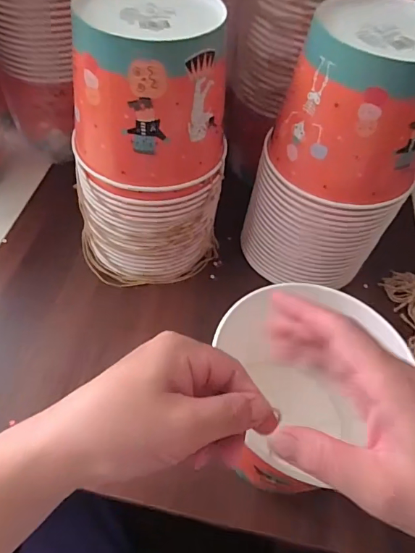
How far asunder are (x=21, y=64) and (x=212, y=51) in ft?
1.020

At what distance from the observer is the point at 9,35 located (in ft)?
1.671

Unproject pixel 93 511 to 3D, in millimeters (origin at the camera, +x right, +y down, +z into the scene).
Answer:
(-167, 343, 595)

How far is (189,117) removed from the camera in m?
0.372

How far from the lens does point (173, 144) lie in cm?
38.2

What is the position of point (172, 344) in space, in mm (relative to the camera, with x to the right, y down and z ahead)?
(-20, 37, 226)

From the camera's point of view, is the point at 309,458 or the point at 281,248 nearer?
the point at 309,458

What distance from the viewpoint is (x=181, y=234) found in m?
0.467

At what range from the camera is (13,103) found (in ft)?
1.891

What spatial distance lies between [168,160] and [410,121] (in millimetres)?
212

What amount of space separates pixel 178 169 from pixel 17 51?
11.74 inches

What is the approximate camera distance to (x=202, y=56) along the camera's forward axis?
1.121ft

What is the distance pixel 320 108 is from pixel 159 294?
0.276 meters

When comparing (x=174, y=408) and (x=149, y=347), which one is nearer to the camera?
(x=174, y=408)

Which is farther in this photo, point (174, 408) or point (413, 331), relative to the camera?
point (413, 331)

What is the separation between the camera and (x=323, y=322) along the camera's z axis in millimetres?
221

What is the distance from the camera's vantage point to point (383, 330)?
1.165 feet

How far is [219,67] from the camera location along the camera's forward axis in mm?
372

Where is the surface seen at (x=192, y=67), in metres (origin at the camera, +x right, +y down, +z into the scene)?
(-0.013, -0.171, 0.341)

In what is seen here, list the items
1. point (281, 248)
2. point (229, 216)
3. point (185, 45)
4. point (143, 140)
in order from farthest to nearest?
point (229, 216)
point (281, 248)
point (143, 140)
point (185, 45)

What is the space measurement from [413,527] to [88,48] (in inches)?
15.00

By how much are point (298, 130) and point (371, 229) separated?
0.148m

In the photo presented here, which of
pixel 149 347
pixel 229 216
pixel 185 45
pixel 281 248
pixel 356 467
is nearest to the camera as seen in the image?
pixel 356 467
